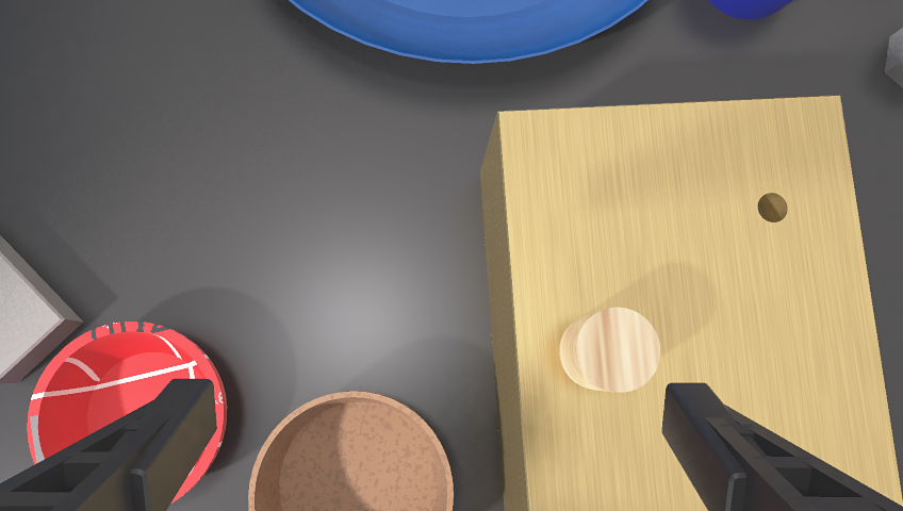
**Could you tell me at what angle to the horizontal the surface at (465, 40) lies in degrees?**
29°

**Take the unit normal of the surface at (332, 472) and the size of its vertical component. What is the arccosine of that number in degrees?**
0°

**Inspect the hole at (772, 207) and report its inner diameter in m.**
0.010m

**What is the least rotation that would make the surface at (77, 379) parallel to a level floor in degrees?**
70°

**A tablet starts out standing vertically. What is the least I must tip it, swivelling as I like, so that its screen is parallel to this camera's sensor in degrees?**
81°

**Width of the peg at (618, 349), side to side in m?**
0.025m

